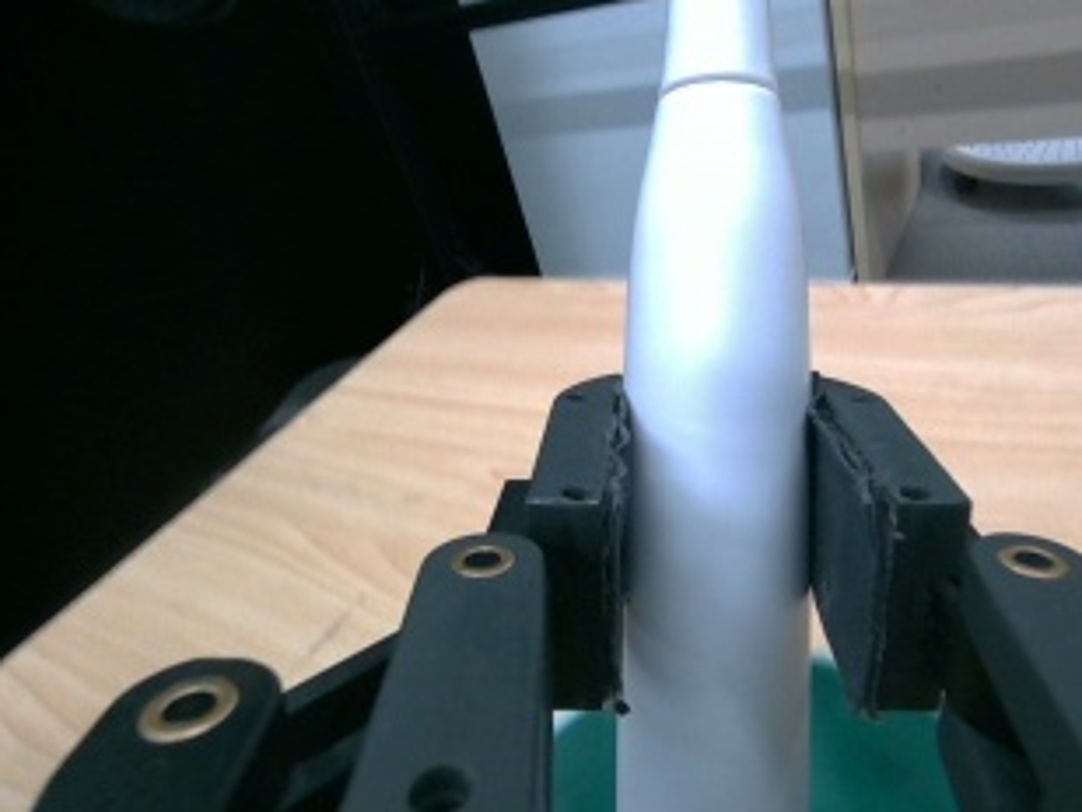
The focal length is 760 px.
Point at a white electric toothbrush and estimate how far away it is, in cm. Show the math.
Position in the image: (716, 743)
Opposite edges: (628, 392), (807, 392)
Apparent size = 807 - 628 = 179 px
True size ≈ 2.2 cm
Depth = focal length · true size / apparent size = 760 · 2.2 / 179 = 9.3 cm
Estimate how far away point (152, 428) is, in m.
1.057
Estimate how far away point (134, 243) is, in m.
1.019
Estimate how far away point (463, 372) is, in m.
0.440
